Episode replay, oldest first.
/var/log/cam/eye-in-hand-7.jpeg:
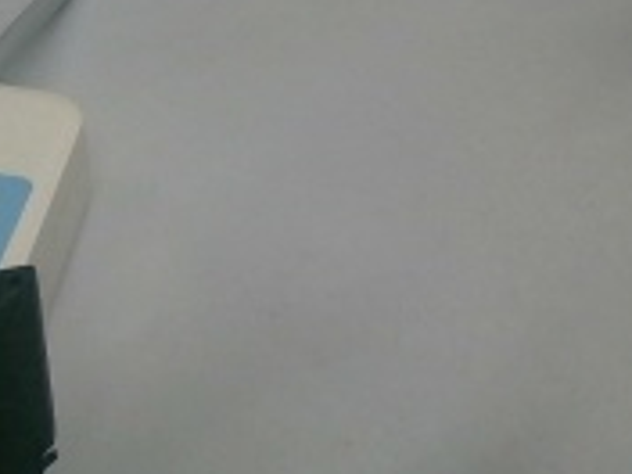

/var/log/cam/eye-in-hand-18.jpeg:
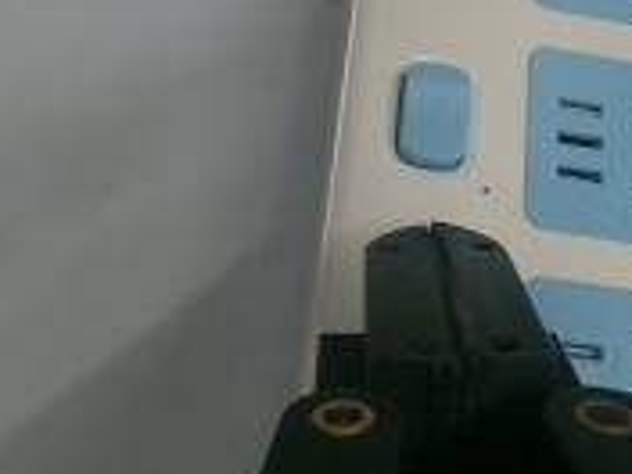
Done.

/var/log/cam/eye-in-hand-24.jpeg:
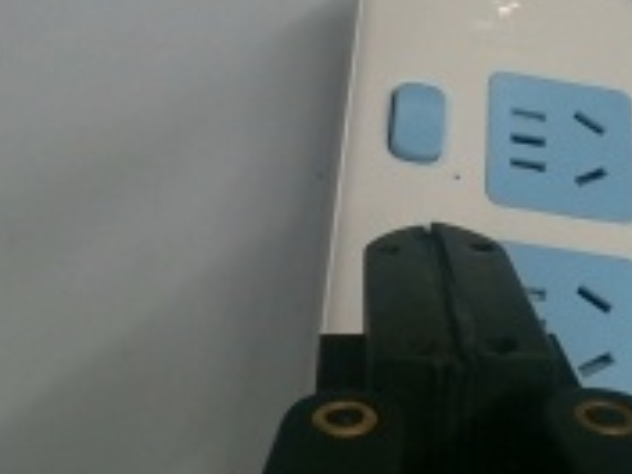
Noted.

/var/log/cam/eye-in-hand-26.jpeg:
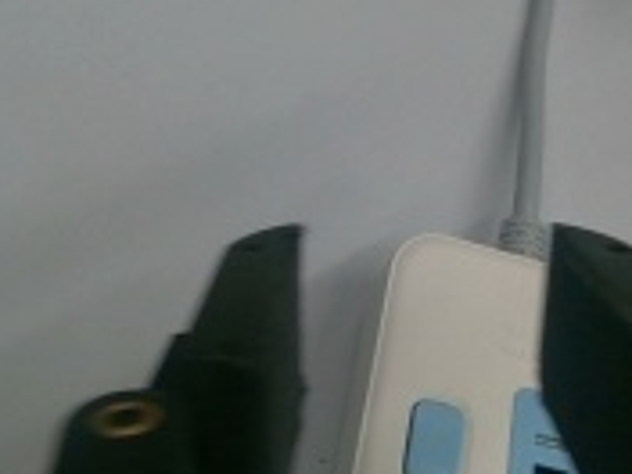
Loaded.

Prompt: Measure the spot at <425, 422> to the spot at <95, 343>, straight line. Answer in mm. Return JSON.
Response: {"estimate_mm": 80}

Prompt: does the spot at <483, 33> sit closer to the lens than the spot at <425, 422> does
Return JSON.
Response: {"estimate": false}

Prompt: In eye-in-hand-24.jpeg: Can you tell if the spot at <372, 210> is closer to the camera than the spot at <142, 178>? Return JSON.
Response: {"estimate": true}

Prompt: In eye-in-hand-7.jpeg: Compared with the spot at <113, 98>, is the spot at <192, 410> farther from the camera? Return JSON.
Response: {"estimate": false}

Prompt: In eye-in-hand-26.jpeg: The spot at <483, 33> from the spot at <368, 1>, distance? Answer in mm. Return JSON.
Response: {"estimate_mm": 40}

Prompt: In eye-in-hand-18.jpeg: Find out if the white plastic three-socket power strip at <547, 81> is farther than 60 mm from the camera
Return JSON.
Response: {"estimate": true}

